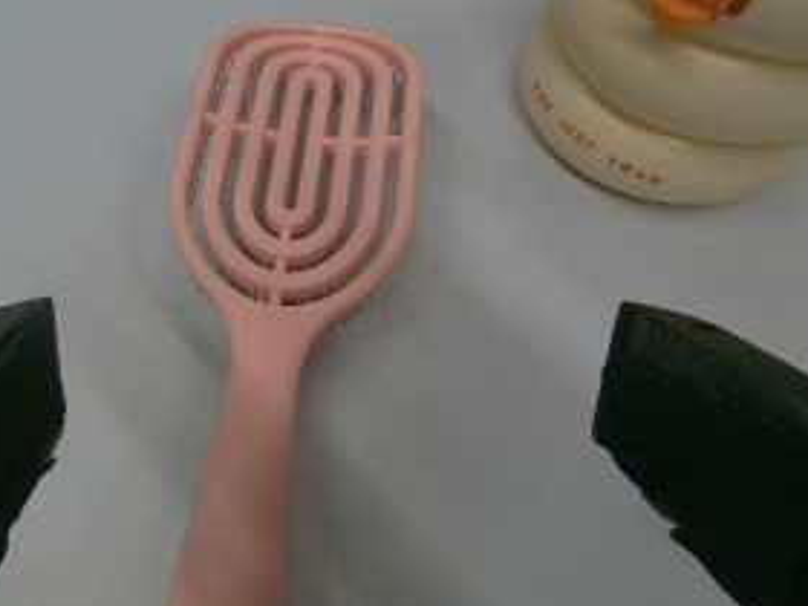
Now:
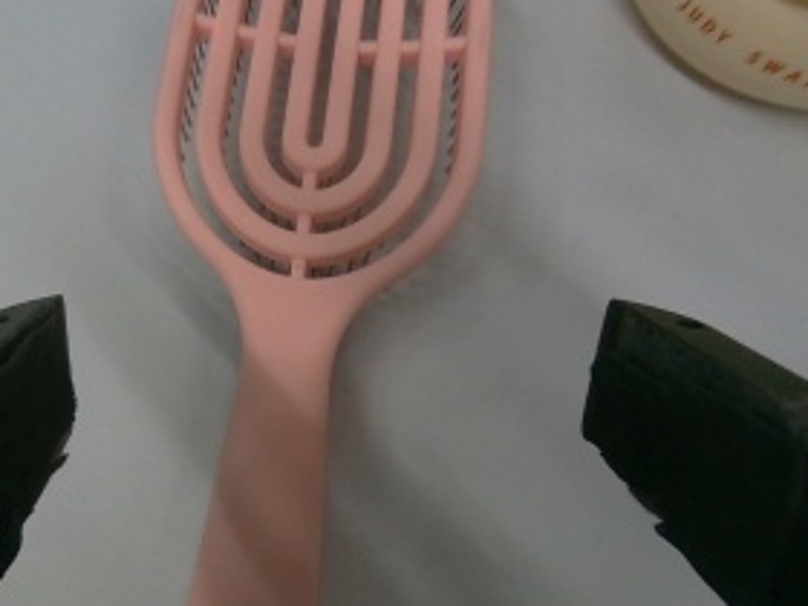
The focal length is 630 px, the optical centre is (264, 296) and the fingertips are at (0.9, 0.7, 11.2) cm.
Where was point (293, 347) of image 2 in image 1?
[269, 362]
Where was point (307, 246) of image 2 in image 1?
[282, 281]
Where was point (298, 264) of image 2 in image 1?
[276, 294]
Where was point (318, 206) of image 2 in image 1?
[292, 252]
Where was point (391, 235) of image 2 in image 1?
[346, 274]
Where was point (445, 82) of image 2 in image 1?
[387, 168]
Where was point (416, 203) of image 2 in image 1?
[364, 253]
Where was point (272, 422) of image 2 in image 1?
[249, 427]
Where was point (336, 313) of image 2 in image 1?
[303, 334]
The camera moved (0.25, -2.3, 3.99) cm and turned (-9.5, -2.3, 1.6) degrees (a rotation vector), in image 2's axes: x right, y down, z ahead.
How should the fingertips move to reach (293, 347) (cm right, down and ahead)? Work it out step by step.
Match in image 1: (269, 362)
Lens distortion: small
With the camera's turn undone = (269, 362) rotated by (9.5, 2.3, -1.6) degrees = (295, 257)
Parallax in y = 257 - 347 = -90 px
Pixels from centre = 257 - 296 = -39 px
Depth = (focal length * move down - pixels from centre * move ahead) / parallax = (630 * (-2.3) - (-39) * 3.99) / (-90) = (-1449 - (-155.61)) / (-90) = -1293.39 / (-90) = 14.4 cm
Right of the camera = (x - centre x) * depth / focal length = (293 - 264) * 14.4 / 630 = 0.7 cm
Down from the camera = (y - centre y) * depth / focal length = (347 - 296) * 14.4 / 630 = 1.2 cm
From the fingertips = (right, down, depth) - fingertips = (0.7, 1.2, 14.4) - (0.9, 0.7, 11.2) = (-0.2, 0.5, 3.2) cm
Between the fingers? no
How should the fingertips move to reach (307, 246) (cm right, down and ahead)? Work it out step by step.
Match in image 1: (282, 281)
Lens distortion: small
With the camera's turn undone = (282, 281) rotated by (9.5, 2.3, -1.6) degrees = (306, 174)
Parallax in y = 174 - 246 = -72 px
Pixels from centre = 174 - 296 = -122 px
Depth = (focal length * move down - pixels from centre * move ahead) / parallax = (630 * (-2.3) - (-122) * 3.99) / (-72) = (-1449 - (-486.78)) / (-72) = -962.22 / (-72) = 13.4 cm
Right of the camera = (x - centre x) * depth / focal length = (307 - 264) * 13.4 / 630 = 0.9 cm
Down from the camera = (y - centre y) * depth / focal length = (246 - 296) * 13.4 / 630 = -1.1 cm
From the fingertips = (right, down, depth) - fingertips = (0.9, -1.1, 13.4) - (0.9, 0.7, 11.2) = (0.0, -1.8, 2.2) cm
Between the fingers? no
